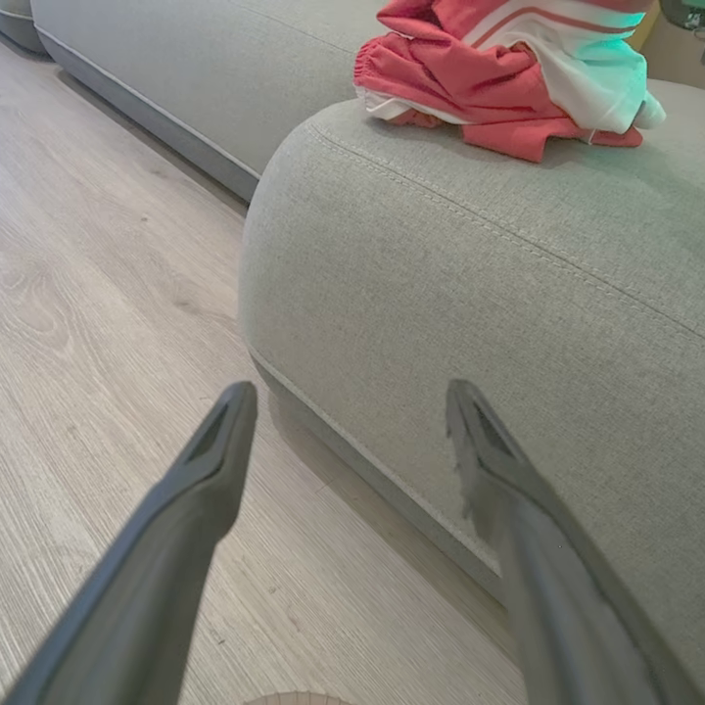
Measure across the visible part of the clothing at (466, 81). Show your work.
Real span ≈ 20.6 cm
Edges: (353, 81), (646, 81)
Apparent span = 646 − 353 = 293 px
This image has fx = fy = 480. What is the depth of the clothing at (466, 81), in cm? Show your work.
Depth = focal length × real span / apparent span = 480 × 20.6 / 293 = 33.7 cm
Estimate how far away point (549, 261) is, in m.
0.279
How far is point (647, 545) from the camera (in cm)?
26.8
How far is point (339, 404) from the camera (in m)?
0.408
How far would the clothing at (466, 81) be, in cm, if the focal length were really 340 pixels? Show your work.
Depth = focal length × real span / apparent span = 340 × 20.6 / 293 = 23.9 cm
